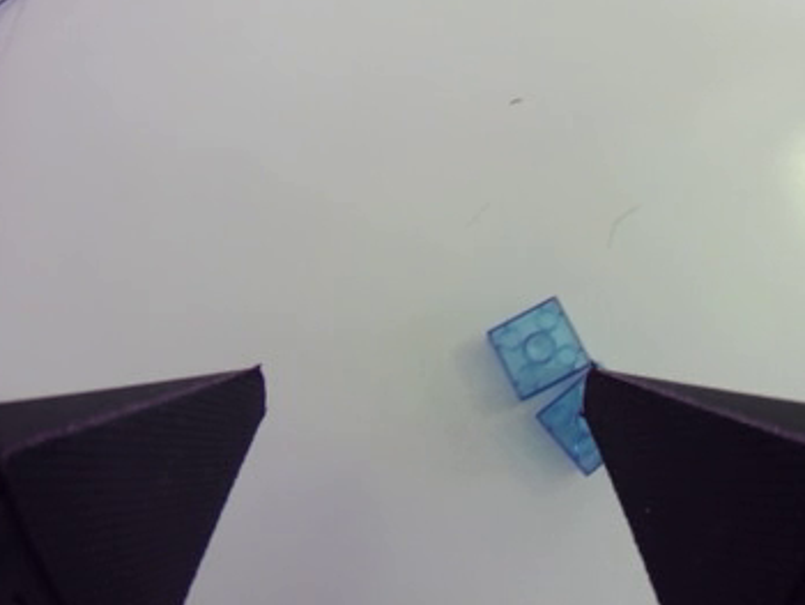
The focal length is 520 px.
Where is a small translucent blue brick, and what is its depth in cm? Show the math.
Location: (539, 350)
Edges: (501, 367), (573, 331)
Size in pixels = sqrt((573 - 501)^2 + (367 - 331)^2) = 80 px
Physical size: about 3.1 cm
Depth = focal length * physical size / size in pixels = 520 * 3.1 / 80 = 20.1 cm
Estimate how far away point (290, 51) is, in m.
0.29
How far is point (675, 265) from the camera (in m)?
0.21
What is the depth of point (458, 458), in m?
0.21
